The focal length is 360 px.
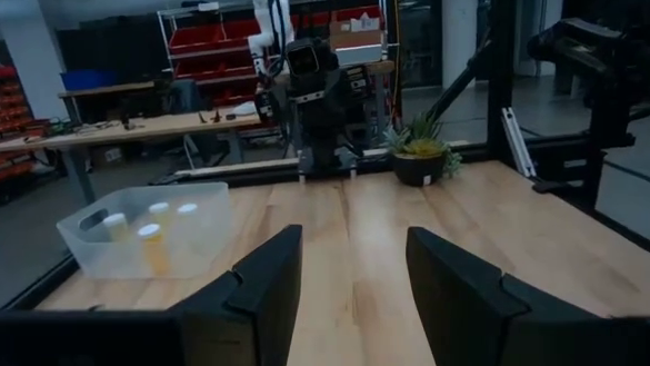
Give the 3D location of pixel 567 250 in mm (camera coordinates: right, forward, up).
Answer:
(292, 426, -82)

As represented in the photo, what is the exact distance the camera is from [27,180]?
415.2cm

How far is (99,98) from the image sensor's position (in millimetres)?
3577

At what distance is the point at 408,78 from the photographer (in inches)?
188.89

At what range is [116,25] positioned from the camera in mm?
4342

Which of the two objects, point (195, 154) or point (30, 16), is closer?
point (195, 154)

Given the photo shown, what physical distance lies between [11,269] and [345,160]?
9.317 ft

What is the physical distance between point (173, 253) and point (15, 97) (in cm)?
495.6

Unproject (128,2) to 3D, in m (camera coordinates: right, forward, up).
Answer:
(-2.460, 4.480, 2.253)

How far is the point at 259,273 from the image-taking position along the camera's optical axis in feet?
0.242

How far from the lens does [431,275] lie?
0.086 meters

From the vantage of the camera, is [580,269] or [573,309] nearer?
[573,309]

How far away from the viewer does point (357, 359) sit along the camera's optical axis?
309 millimetres

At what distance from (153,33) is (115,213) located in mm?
4560

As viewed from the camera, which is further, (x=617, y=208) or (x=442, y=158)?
(x=617, y=208)

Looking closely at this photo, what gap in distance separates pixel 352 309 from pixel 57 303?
1.181ft

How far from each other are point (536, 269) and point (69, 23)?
5.761 metres

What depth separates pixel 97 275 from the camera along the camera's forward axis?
0.481m

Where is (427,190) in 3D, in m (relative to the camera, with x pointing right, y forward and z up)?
(0.184, 0.648, -0.014)

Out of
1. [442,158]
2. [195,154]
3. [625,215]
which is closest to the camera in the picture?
[442,158]

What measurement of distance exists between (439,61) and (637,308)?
4.865 m

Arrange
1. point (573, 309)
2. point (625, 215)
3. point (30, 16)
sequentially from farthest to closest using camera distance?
point (30, 16) > point (625, 215) > point (573, 309)

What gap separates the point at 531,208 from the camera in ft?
1.768
